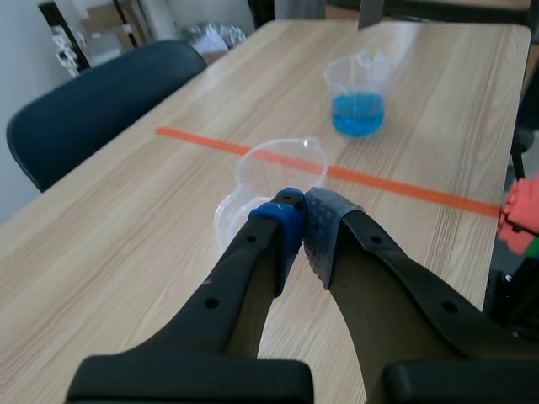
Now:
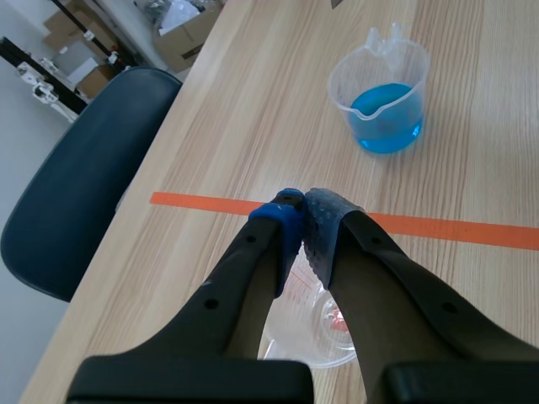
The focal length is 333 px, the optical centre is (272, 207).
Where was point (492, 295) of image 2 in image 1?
[397, 221]
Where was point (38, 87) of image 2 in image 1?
[63, 51]
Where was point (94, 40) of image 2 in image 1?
[130, 35]
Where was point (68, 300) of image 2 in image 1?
[42, 191]
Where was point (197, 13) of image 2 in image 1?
[225, 49]
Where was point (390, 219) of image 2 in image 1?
[342, 171]
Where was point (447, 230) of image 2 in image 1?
[379, 183]
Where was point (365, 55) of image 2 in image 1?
[354, 62]
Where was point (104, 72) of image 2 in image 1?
hidden
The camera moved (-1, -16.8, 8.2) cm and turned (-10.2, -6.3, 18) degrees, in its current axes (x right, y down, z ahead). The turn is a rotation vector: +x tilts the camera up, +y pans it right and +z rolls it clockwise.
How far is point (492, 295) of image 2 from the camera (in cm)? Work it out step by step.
Match in image 1: (397, 221)
Lens distortion: small
Without the rotation = (397, 221) rotated by (10.2, 6.3, -18) degrees = (432, 113)
Disparity in y = 113 − 295 = -182 px
Pixels from centre = 113 − 207 = -94 px
Depth = (focal length × move down − pixels from centre × move ahead) / disparity = (333 × (-16.8) − (-94) × 8.2) / (-182) = (-5594.4 − (-770.8)) / (-182) = -4823.6 / (-182) = 26.5 cm
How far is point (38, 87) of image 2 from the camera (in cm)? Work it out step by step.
Match in image 1: (63, 51)
Lens distortion: small
Without the rotation = (63, 51) rotated by (10.2, 6.3, -18) degrees = (49, 58)
Disparity in y = 58 − 87 = -29 px
Pixels from centre = 58 − 207 = -149 px
Depth = (focal length × move down − pixels from centre × move ahead) / disparity = (333 × (-16.8) − (-149) × 8.2) / (-29) = (-5594.4 − (-1221.8)) / (-29) = -4372.6 / (-29) = 150.8 cm
